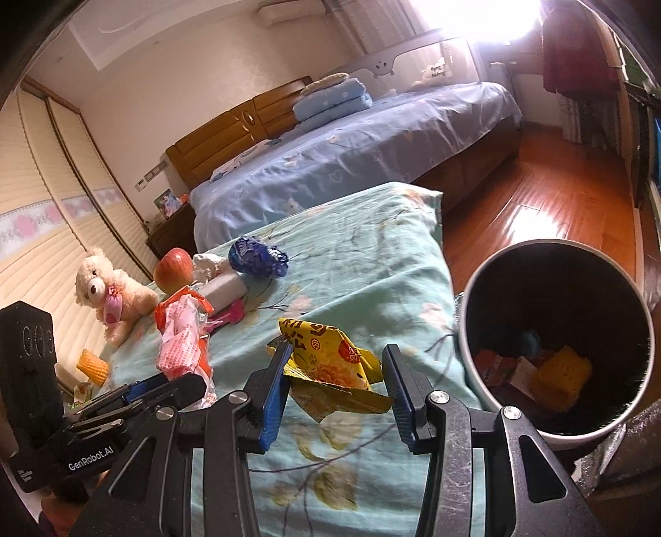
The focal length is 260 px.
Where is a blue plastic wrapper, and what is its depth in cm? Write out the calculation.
Location: (248, 256)
Endpoints: (254, 275), (262, 243)
Size in the image = √((262 - 254)² + (275 - 243)²) = 33 px
Real size ≈ 4.2 cm
Depth = focal length × real size / size in the image = 260 × 4.2 / 33 = 33.1 cm
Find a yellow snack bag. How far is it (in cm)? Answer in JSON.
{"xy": [331, 374], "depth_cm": 11.2}
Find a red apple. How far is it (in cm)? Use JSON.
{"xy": [173, 273], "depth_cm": 40.6}
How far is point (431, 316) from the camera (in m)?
0.185
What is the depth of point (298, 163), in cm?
62.2
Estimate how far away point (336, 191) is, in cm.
63.7
